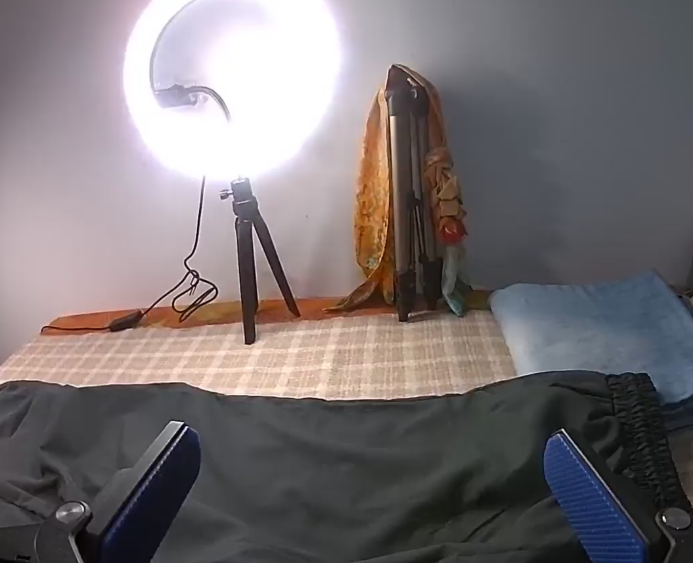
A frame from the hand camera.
Operator: Say whether pixel (74, 490) is located less than 60 cm from the camera that shot this. Reply YES or NO.
Robot: YES
Operator: distance camera pixel (198, 23)
Roughly is fine.
Robot: 42 cm
Operator: Would you say pixel (384, 398) sits under 30 cm away from the camera? Reply YES or NO.
Robot: NO
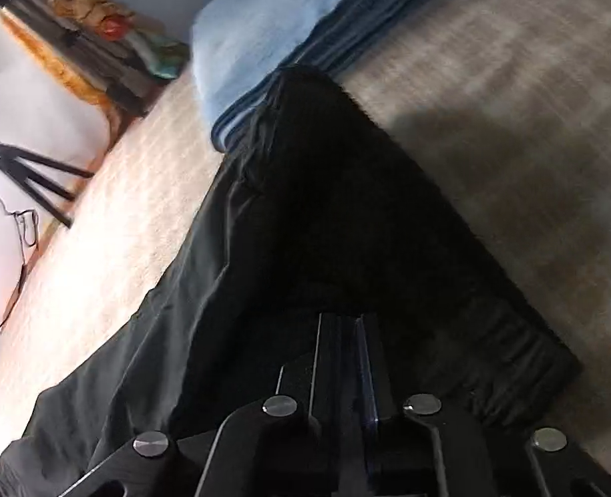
Operator: Say whether pixel (409, 290) is located less than 27 cm from the camera that shot this. Reply YES or NO.
Robot: YES
Operator: distance camera pixel (55, 47)
Roughly is fine.
Robot: 41 cm
Operator: Would you say pixel (590, 277) sits under 9 cm away from the camera? Reply YES or NO.
Robot: NO
